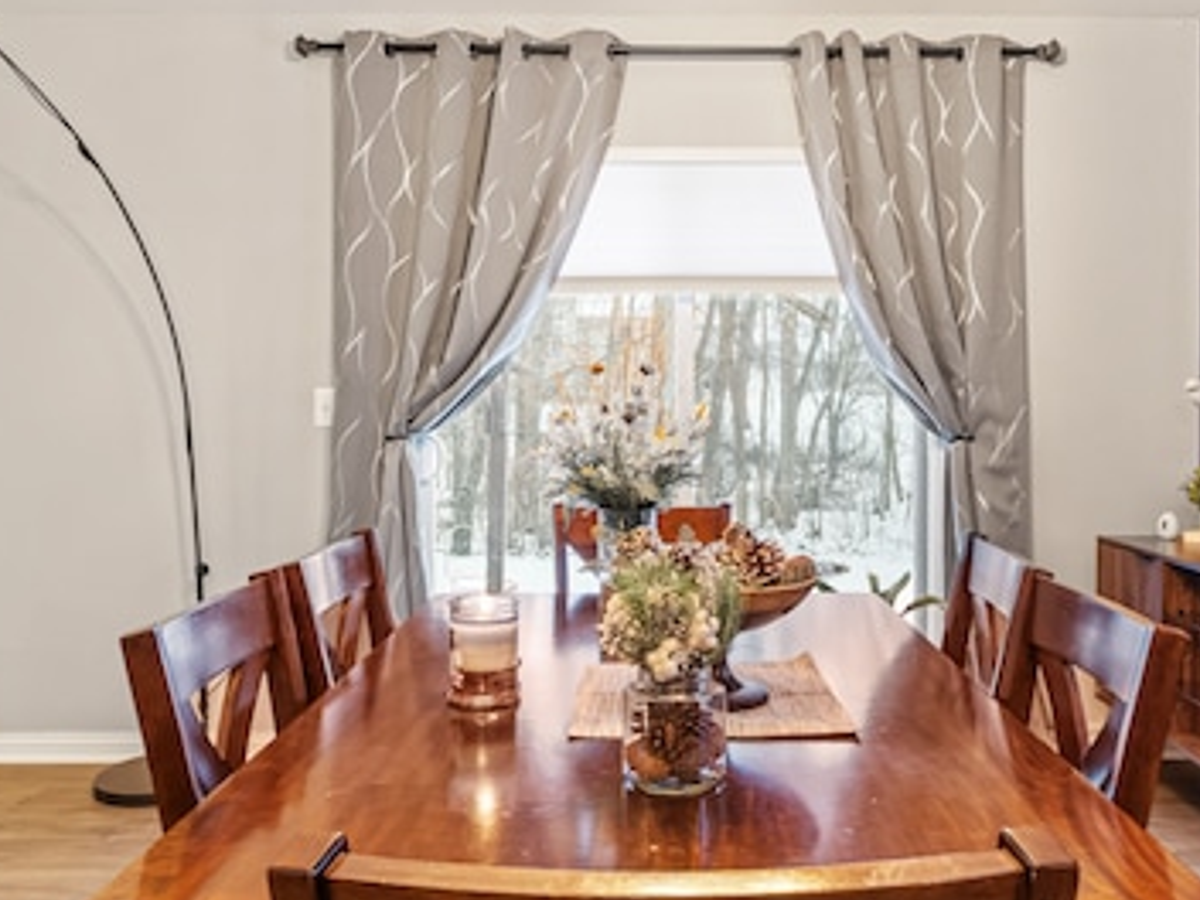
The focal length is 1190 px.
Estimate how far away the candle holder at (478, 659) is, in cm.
160.4
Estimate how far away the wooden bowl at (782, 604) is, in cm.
156.2
